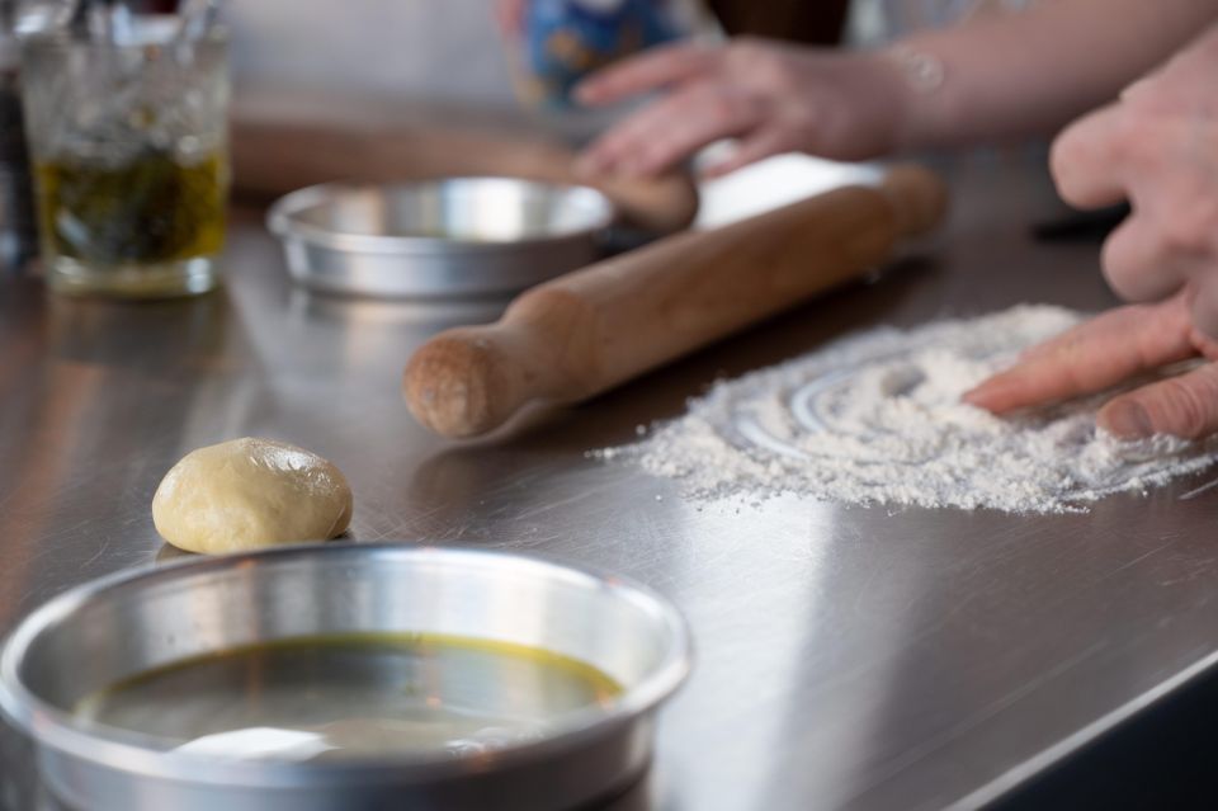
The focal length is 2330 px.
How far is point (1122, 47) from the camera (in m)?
1.179
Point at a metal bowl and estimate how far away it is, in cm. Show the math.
Pixel: (438, 236)
Endpoints: (273, 231), (610, 221)
Size in the image = sqrt((610 - 273)**2 + (231 - 221)**2) = 337 px
Actual size ~ 15.3 cm
Distance = focal length * actual size / size in the image = 2330 * 15.3 / 337 = 105.8 cm
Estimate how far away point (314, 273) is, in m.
1.025
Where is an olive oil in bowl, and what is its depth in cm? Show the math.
Pixel: (353, 698)
Endpoints: (75, 710), (619, 687)
Size in the image = sqrt((619 - 75)**2 + (710 - 687)**2) = 544 px
Actual size ~ 14.9 cm
Distance = focal length * actual size / size in the image = 2330 * 14.9 / 544 = 63.8 cm
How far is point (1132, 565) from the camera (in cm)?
73.4
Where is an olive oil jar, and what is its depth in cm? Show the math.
Pixel: (128, 160)
Endpoints: (136, 18), (138, 297)
Size in the image = sqrt((138 - 136)**2 + (297 - 18)**2) = 279 px
Actual size ~ 11.7 cm
Distance = focal length * actual size / size in the image = 2330 * 11.7 / 279 = 97.7 cm
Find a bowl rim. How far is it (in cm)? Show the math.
Pixel: (424, 244)
Endpoints: (267, 221), (614, 216)
Size in the image = sqrt((614 - 267)**2 + (221 - 216)**2) = 347 px
Actual size ~ 15.5 cm
Distance = focal length * actual size / size in the image = 2330 * 15.5 / 347 = 104.1 cm
